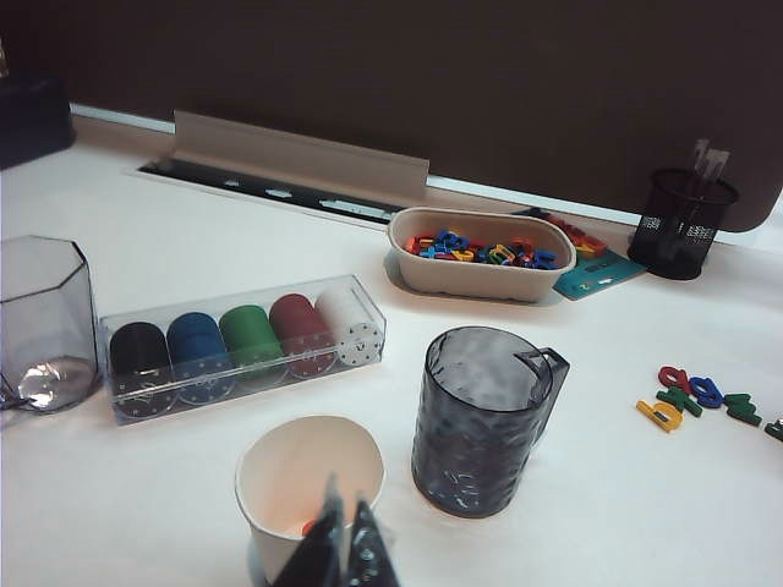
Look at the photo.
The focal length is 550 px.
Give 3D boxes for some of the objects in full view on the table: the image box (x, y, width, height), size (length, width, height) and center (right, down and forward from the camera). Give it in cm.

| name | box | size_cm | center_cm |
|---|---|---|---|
| gray plastic mug | [412, 327, 157, 190] | [9.0, 7.6, 9.8] | [6.1, 8.4, 35.7] |

